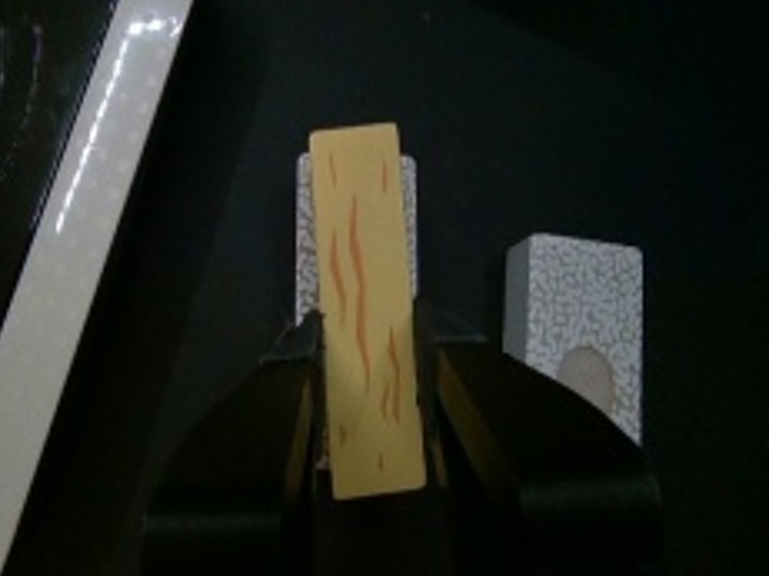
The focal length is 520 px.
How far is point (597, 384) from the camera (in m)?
0.153
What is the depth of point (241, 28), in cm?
17.9
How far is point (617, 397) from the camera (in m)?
0.153
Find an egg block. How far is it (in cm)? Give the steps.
Location: (367, 297)
Edge pixels: (320, 315), (410, 309)
Size in pixels = sqrt((410 - 320)**2 + (315 - 309)**2) = 90 px
True size ~ 2.3 cm
Distance = focal length * true size / size in pixels = 520 * 2.3 / 90 = 13.3 cm
